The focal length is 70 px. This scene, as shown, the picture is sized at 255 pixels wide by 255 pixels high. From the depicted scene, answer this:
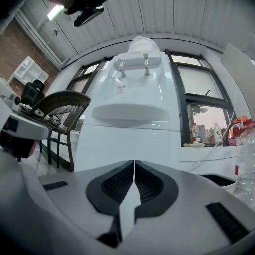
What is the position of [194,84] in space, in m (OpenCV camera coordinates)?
(1.016, -0.681, 0.802)

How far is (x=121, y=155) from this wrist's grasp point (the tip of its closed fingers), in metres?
0.087

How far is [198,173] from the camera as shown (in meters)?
0.321

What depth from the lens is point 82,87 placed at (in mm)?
1621

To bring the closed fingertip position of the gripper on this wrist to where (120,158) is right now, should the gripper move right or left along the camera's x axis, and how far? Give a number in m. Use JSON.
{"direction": "left", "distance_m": 0.023}

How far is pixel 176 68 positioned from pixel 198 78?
41.7cm

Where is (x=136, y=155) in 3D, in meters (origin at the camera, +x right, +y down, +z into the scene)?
(0.021, 0.070, 0.179)

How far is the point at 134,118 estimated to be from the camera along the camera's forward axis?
187 millimetres

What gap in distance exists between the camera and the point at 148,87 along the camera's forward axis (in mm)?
248

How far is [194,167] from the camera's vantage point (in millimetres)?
341

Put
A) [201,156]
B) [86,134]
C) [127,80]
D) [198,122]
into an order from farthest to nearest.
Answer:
1. [198,122]
2. [201,156]
3. [127,80]
4. [86,134]

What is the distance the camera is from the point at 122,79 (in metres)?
0.298

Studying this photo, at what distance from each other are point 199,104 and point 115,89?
1.143 meters

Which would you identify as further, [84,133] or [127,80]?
[127,80]

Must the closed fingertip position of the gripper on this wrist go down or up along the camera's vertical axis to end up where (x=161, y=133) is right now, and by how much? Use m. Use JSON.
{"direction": "up", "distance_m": 0.035}

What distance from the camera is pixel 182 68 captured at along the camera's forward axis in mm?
935

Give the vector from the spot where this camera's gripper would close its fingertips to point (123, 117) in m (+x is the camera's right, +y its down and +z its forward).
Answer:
(-0.015, -0.076, 0.085)

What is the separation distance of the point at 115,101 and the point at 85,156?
0.611 ft

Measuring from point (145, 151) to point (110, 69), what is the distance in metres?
0.385

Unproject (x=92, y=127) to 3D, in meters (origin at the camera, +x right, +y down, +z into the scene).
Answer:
(-0.110, 0.000, 0.229)

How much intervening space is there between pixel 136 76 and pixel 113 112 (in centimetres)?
21.0

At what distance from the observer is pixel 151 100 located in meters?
0.228

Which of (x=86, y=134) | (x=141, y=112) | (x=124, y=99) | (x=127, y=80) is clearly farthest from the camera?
(x=127, y=80)

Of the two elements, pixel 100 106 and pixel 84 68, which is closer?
pixel 100 106

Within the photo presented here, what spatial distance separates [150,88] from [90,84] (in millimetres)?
1634

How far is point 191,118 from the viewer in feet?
2.402
